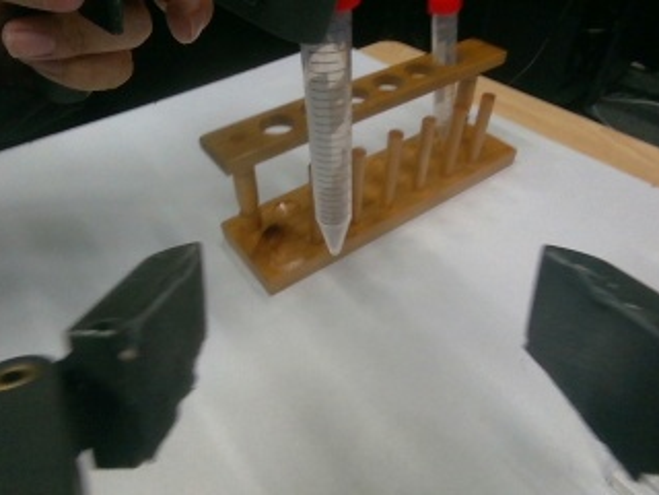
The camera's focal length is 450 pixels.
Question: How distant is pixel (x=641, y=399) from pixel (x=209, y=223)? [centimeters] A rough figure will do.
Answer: 30

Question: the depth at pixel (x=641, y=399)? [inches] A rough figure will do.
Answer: 3

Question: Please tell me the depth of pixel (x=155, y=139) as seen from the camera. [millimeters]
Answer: 421

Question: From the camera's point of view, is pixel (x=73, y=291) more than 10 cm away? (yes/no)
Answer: yes

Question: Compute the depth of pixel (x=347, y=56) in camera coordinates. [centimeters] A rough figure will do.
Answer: 15

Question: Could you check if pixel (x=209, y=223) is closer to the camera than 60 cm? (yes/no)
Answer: yes

